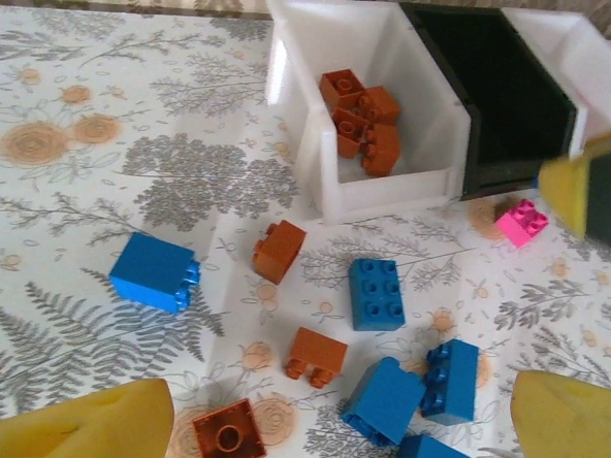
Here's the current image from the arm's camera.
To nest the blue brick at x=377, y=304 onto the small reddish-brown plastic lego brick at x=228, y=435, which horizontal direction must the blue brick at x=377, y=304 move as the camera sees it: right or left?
Left

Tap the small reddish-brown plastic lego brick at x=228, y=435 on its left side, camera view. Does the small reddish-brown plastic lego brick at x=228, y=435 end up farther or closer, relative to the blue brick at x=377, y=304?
Closer

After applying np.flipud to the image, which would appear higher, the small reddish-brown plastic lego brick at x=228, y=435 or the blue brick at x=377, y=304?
The small reddish-brown plastic lego brick

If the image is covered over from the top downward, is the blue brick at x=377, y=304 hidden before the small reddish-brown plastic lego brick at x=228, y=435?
Yes

